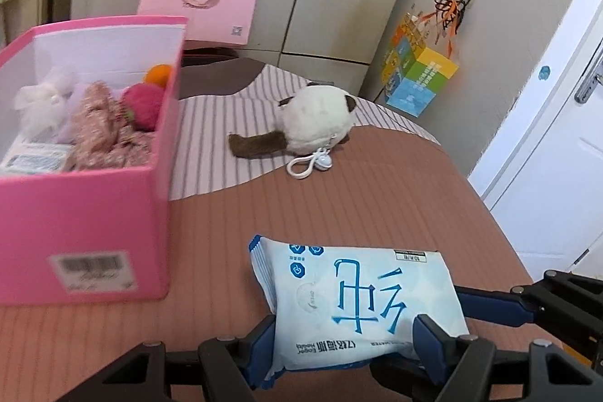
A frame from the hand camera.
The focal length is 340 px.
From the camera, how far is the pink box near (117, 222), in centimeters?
13.6 centimeters from the camera.
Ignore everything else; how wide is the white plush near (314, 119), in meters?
Something like 0.077 meters.
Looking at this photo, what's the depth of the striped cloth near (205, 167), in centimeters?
Around 29.7 centimeters.
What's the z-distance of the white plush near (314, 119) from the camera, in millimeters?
That's 319 millimeters.
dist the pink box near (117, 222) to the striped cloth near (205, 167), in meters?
My estimate is 0.175 meters.
